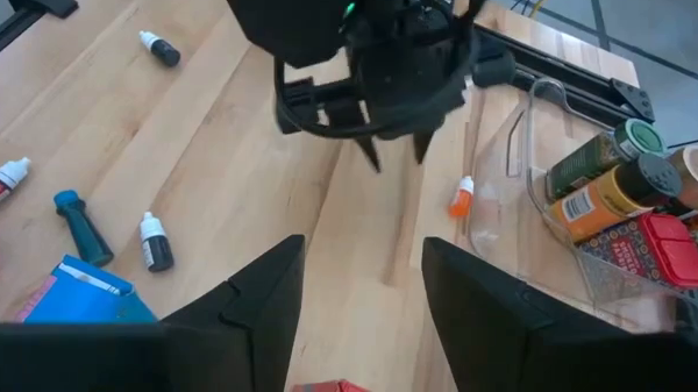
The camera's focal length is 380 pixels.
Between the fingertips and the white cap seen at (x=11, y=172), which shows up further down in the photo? The fingertips.
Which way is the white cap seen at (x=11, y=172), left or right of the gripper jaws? Left.
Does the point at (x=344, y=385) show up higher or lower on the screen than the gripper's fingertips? Lower.
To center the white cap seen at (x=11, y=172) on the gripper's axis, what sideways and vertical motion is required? 26 centimetres left, 4 centimetres down.
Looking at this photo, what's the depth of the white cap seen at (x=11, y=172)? About 29 centimetres.
